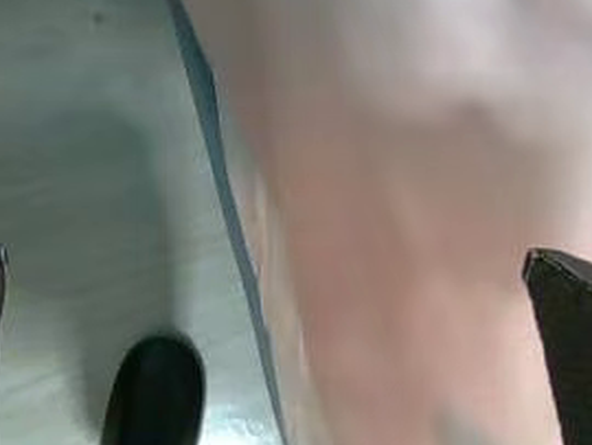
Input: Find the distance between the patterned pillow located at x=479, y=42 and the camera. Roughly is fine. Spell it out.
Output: Fourteen centimetres.
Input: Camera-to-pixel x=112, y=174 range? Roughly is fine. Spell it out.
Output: Sixty-five centimetres.
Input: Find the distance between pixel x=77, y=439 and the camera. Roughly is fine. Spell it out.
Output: Sixty-four centimetres.
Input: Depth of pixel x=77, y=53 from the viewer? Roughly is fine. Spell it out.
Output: Sixty-five centimetres.
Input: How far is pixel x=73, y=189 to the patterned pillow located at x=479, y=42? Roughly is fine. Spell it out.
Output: Fifty-four centimetres.
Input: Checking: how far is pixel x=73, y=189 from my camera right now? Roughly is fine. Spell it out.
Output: Sixty-five centimetres.
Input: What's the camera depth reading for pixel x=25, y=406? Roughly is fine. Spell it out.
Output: Sixty-four centimetres.
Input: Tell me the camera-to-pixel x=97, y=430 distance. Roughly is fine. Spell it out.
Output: Sixty-five centimetres.
